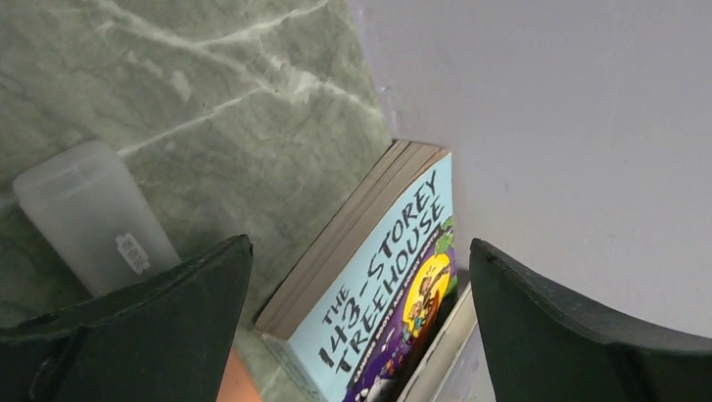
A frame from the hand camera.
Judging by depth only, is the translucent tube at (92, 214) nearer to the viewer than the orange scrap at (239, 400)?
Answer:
Yes
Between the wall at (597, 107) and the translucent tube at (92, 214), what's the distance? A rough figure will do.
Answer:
183 mm
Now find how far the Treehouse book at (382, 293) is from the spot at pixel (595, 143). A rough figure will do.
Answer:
125 mm
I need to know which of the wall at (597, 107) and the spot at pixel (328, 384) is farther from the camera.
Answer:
The spot at pixel (328, 384)
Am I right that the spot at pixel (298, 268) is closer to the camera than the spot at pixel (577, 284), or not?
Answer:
Yes
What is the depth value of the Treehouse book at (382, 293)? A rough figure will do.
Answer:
221 mm
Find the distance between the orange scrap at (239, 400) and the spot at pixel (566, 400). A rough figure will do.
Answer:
126 mm
